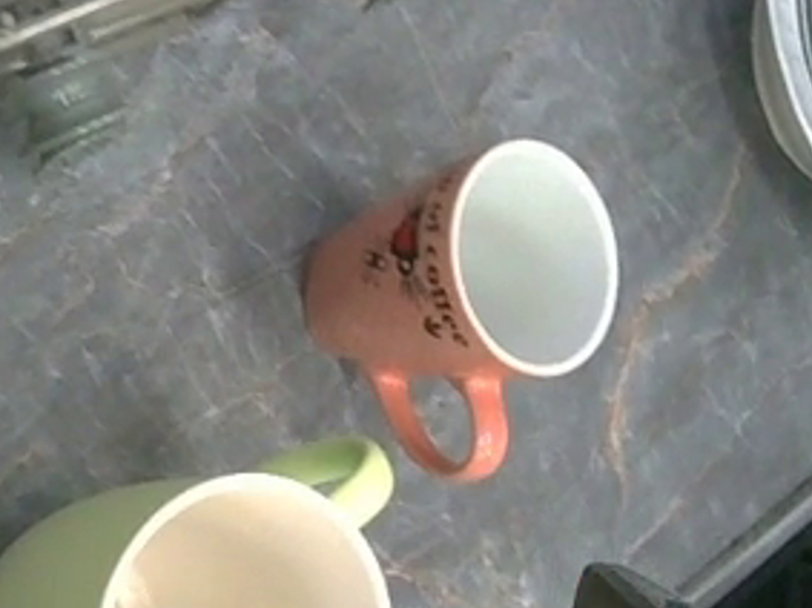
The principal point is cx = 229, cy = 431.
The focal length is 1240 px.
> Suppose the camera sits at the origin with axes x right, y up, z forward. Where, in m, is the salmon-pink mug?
(0.063, 0.039, 0.345)
